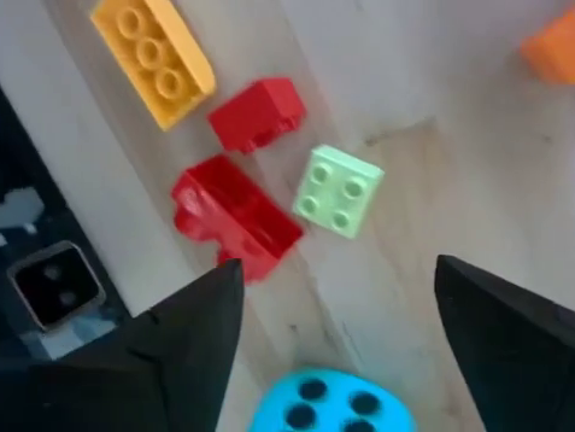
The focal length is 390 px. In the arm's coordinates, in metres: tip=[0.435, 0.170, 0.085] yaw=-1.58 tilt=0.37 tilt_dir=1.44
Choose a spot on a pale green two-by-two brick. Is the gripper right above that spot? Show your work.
Pale green two-by-two brick: pixel (340, 182)
Where the gripper would land: (400, 199)
Error right in the image ≈ -0.023 m
Error up in the image ≈ 0.011 m
Image right, in the arm's axes = (cos(yaw), sin(yaw)) = (cos(-1.58), sin(-1.58)) = (-0.009, -1.000)
Image up, in the arm's axes = (-sin(yaw), cos(yaw)) = (1.000, -0.009)
Move = error right × image right + error up × image up = -0.023 × (-0.009, -1.000) + 0.011 × (1.000, -0.009) = (0.011, 0.023) m
Target = tip + move = (0.435, 0.170) + (0.011, 0.023) = (0.446, 0.193) m
Length of the move = √(0.011² + 0.023²) = 0.025 m
Lined up (within 0.02 m)? 0.025 ≥ 0.02, so no
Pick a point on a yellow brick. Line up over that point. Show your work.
Yellow brick: pixel (139, 23)
Where the gripper would land: (400, 199)
Error right in the image ≈ -0.119 m
Error up in the image ≈ 0.079 m
Image right, in the arm's axes = (cos(yaw), sin(yaw)) = (cos(-1.58), sin(-1.58)) = (-0.009, -1.000)
Image up, in the arm's axes = (-sin(yaw), cos(yaw)) = (1.000, -0.009)
Move = error right × image right + error up × image up = -0.119 × (-0.009, -1.000) + 0.079 × (1.000, -0.009) = (0.080, 0.118) m
Target = tip + move = (0.435, 0.170) + (0.080, 0.118) = (0.515, 0.288) m
Length of the move = √(0.080² + 0.118²) = 0.143 m
Already lined up (within 0.02 m)? 0.143 ≥ 0.02, so no
